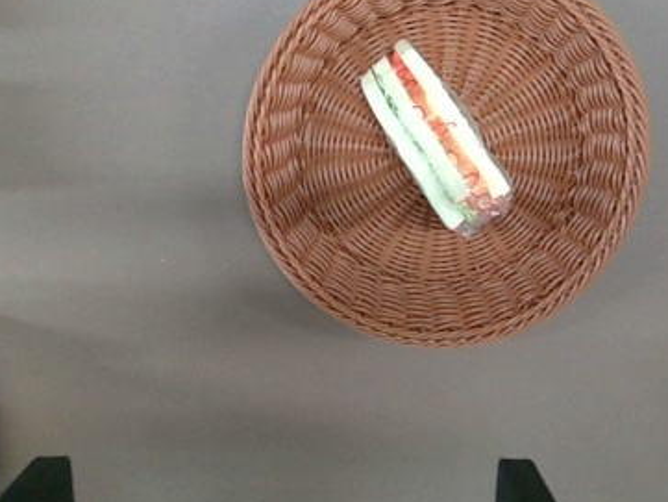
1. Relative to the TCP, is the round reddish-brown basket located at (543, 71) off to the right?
Yes
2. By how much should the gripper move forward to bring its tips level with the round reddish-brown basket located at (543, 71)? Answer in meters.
0.402 m or so.
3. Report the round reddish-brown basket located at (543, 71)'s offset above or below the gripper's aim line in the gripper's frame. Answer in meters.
It's 0.114 m up.
